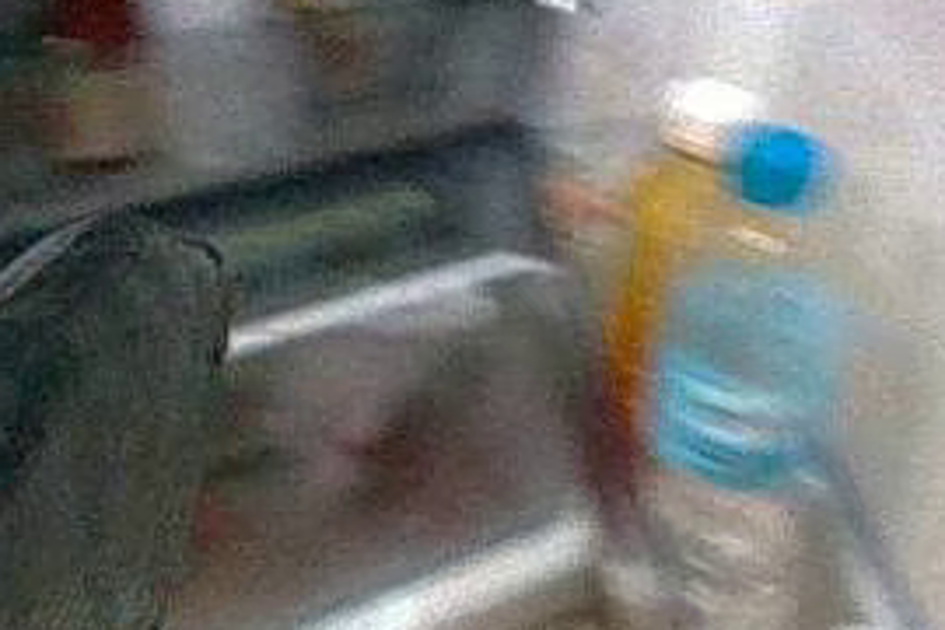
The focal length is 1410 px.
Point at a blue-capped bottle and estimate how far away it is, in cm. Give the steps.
Position in the image: (750, 344)
Edges: (655, 380), (832, 405)
Apparent size = sqrt((832 - 655)**2 + (405 - 380)**2) = 179 px
Physical size ~ 6.1 cm
Distance = focal length * physical size / apparent size = 1410 * 6.1 / 179 = 48.1 cm
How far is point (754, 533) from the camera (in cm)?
48.8
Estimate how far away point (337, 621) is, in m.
0.863
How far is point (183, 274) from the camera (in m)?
0.095
